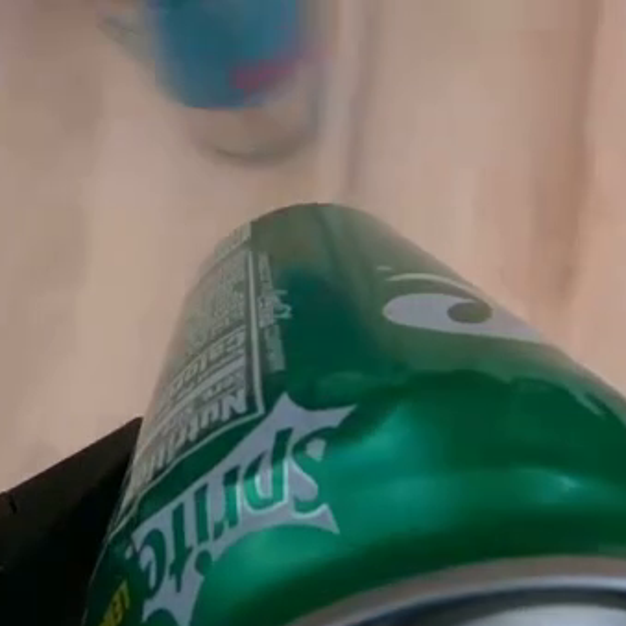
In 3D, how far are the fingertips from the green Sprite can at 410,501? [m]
roughly 0.059 meters
